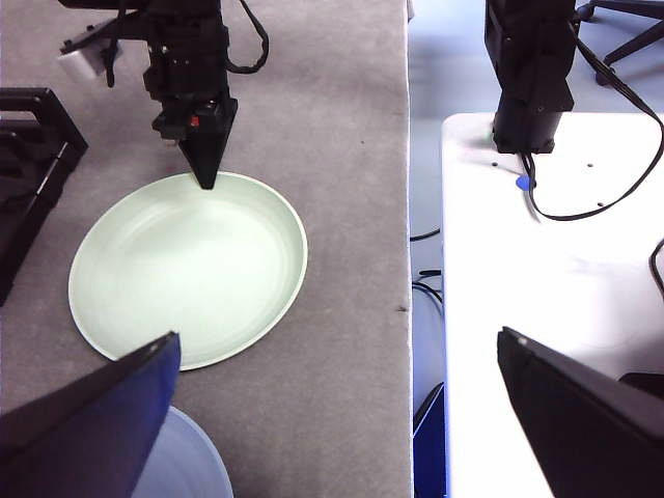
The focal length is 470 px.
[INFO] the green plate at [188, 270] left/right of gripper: left
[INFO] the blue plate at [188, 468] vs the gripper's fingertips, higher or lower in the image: lower
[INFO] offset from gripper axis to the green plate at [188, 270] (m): 0.137 left, then 0.095 down
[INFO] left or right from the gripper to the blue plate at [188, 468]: left
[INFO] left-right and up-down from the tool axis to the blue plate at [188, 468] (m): 0.103 left, then 0.181 down
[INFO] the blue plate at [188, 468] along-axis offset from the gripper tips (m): 0.136
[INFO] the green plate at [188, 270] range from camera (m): 0.426
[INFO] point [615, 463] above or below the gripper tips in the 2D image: below
